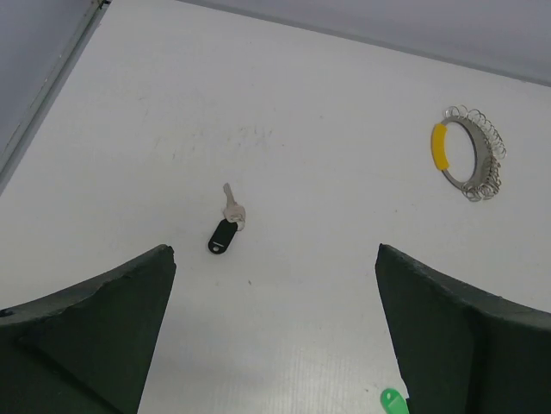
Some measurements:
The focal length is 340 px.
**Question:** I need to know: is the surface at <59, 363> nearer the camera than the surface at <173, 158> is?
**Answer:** Yes.

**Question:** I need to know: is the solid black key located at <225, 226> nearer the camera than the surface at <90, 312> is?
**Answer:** No.

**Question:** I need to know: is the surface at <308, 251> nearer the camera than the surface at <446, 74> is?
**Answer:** Yes.

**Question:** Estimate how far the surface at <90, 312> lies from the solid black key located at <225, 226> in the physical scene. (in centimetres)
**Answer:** 30.5

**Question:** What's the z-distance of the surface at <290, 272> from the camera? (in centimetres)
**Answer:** 38.0

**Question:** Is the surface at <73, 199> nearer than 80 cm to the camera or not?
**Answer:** Yes.

